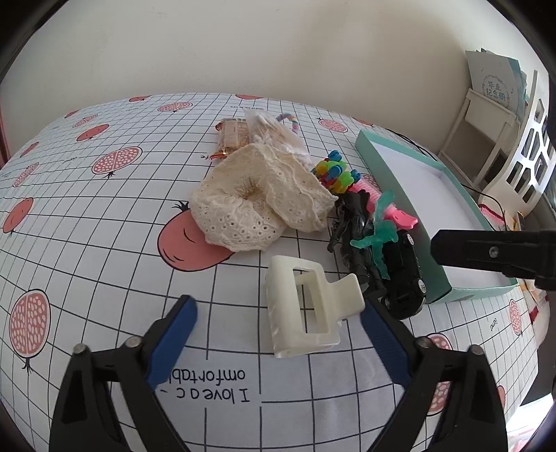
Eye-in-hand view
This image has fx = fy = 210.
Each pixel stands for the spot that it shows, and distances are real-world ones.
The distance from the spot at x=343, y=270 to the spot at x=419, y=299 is 6.3 cm.
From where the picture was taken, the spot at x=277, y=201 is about 13.7 cm away.
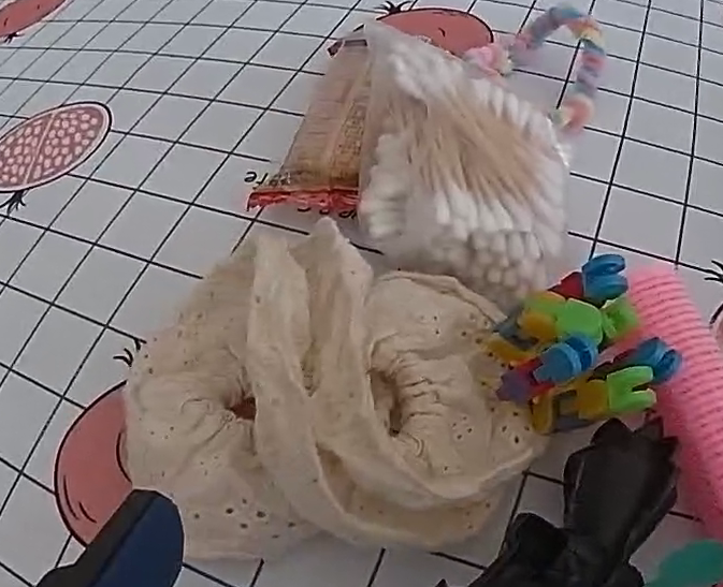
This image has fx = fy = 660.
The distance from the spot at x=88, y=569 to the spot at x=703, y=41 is 33.7 cm.
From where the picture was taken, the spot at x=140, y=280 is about 23.1 cm away.
